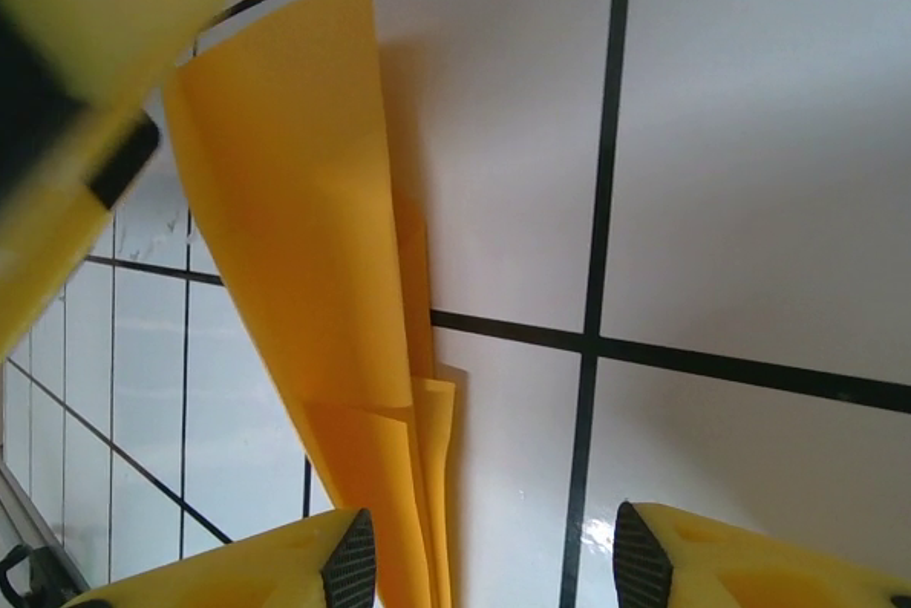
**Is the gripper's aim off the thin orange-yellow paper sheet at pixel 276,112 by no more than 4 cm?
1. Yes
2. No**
2. No

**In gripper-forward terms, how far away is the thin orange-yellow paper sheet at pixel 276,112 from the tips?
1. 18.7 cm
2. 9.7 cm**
2. 9.7 cm

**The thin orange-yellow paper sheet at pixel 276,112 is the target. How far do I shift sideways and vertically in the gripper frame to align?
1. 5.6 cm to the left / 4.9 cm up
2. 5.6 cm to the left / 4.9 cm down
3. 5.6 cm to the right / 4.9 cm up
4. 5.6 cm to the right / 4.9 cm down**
1. 5.6 cm to the left / 4.9 cm up

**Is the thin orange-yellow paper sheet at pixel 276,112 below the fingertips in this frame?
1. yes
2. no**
2. no

